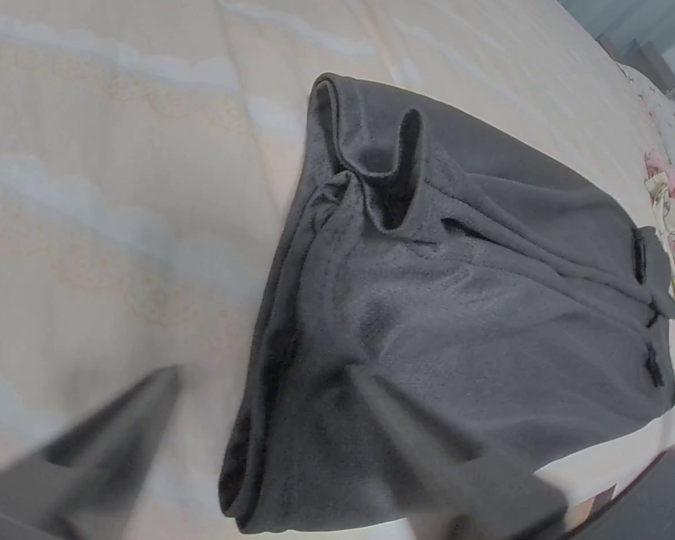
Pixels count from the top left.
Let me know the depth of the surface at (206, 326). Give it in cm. 9.2 centimeters
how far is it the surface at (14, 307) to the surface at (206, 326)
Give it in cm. 6.9 centimeters
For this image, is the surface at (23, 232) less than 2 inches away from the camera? no
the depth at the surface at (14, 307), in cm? 6.2 centimeters
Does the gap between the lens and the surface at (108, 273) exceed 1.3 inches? yes
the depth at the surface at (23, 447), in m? 0.056 meters
